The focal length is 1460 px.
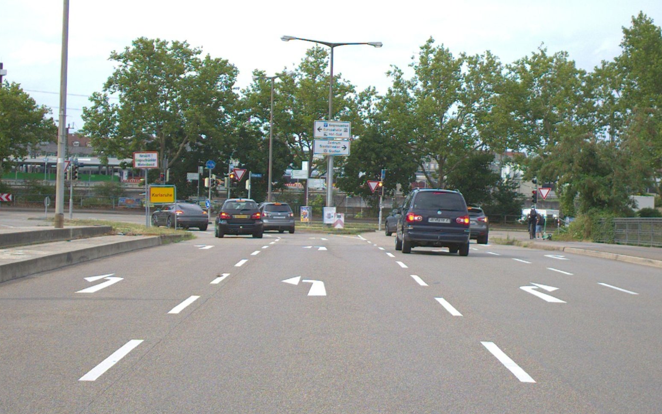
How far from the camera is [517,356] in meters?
13.0

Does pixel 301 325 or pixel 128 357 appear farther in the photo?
pixel 301 325

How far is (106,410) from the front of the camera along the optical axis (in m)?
9.63

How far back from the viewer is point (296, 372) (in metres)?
11.5

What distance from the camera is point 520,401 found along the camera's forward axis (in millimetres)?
10253

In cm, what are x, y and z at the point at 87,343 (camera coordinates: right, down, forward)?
(-225, 125, 1352)

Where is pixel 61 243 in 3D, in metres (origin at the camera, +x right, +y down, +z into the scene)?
(-5.40, 0.72, 29.33)

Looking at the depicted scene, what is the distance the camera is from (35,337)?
1401 centimetres

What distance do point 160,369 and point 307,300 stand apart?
24.2 ft

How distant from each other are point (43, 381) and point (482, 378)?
11.1ft

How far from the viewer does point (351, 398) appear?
10.2 metres

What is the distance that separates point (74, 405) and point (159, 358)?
2.56 metres

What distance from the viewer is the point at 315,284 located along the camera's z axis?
72.4 ft

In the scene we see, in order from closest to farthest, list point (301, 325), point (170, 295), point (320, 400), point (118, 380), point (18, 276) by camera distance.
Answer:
point (320, 400) < point (118, 380) < point (301, 325) < point (170, 295) < point (18, 276)

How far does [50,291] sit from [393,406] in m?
11.0

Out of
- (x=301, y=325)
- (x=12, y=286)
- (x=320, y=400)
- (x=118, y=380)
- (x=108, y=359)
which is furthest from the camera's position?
(x=12, y=286)

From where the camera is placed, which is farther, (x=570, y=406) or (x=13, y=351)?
(x=13, y=351)

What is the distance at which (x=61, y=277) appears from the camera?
22.8 m

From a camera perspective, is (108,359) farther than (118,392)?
Yes

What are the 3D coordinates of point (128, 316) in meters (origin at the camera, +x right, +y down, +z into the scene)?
(-2.25, 1.21, 16.30)

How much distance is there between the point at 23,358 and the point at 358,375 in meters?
2.94

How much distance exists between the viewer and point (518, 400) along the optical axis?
33.8ft

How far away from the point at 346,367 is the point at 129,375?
5.95ft
